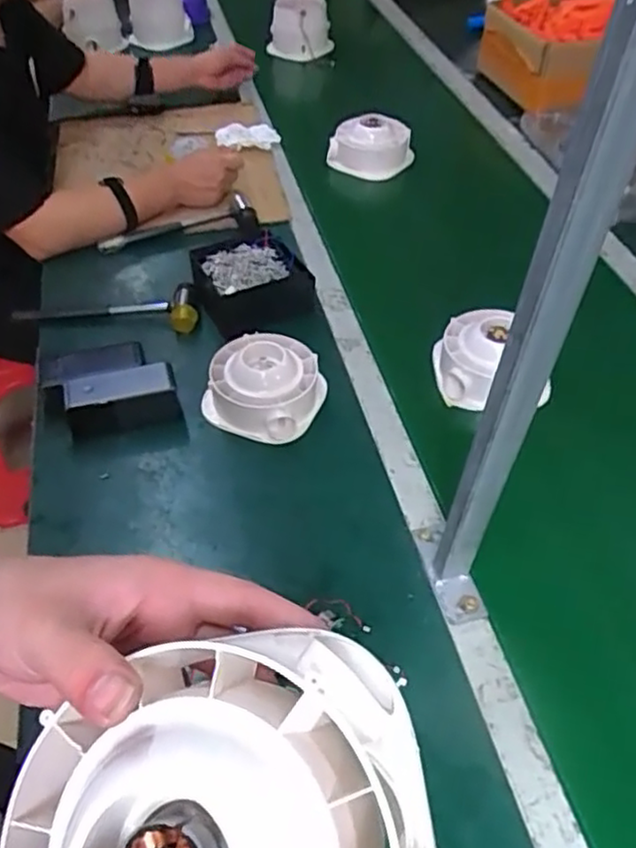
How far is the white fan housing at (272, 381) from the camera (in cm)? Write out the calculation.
Edge pixels: (205, 391), (328, 391)
Real span: about 15.1 cm
Span in pixels = 328 - 205 = 123 px
Focal length: about 680 px
Depth = focal length * real span / span in pixels = 680 * 15.1 / 123 = 83.5 cm
